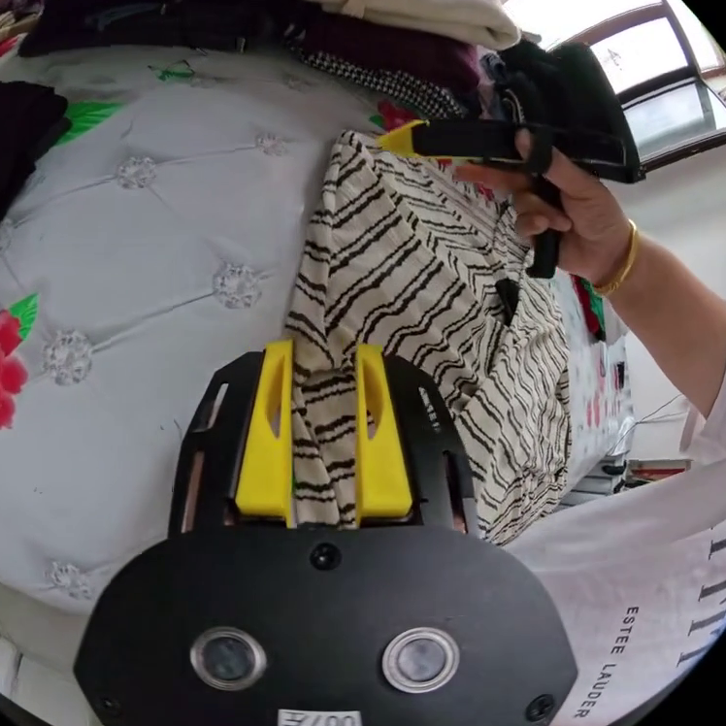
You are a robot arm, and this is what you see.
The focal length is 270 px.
**Are the camera and pixel (x=159, y=394) separated by more than 5cm? Yes or no?**
yes

**So how far is pixel (x=185, y=157) from pixel (x=307, y=235), in cm?**
11.1cm

**Is pixel (x=307, y=235) in excess of 9cm from the lens? Yes or no?**
yes

**Pixel (x=482, y=455) — depth, in cm?**
23.9cm

**How much distance separates the camera from pixel (x=356, y=266), in cm?**
18.2cm

